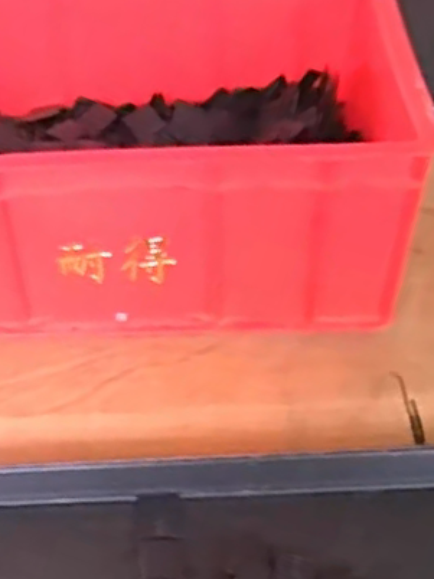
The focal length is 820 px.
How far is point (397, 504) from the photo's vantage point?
1.615ft

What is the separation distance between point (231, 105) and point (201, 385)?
0.977ft

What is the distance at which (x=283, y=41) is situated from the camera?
2.490 ft

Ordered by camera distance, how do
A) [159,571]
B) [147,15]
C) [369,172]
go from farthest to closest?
[147,15] > [369,172] > [159,571]

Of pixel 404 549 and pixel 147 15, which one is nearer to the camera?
pixel 404 549

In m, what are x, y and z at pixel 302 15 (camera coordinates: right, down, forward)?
(0.068, -0.223, 0.750)

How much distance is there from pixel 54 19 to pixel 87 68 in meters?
0.048

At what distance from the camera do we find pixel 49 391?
56.6 cm

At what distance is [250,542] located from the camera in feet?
1.484

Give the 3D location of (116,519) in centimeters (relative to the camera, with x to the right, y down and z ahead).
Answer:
(-6.0, 13.8, 47.5)

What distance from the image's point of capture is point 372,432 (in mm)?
539

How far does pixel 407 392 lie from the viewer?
0.562 metres

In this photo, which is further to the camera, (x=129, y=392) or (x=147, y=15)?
(x=147, y=15)

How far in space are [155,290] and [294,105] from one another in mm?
231

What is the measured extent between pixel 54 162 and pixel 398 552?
31.2 centimetres

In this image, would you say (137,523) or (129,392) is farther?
(129,392)

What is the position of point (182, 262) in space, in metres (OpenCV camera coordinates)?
(-0.024, -0.017, 0.571)

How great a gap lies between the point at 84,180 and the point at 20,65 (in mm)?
283

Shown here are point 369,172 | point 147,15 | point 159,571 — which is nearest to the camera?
point 159,571

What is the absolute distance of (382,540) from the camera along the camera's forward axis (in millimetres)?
467

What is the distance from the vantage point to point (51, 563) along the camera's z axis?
44.8 centimetres

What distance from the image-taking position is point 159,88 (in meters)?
0.781

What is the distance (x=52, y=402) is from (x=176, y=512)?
0.434 ft
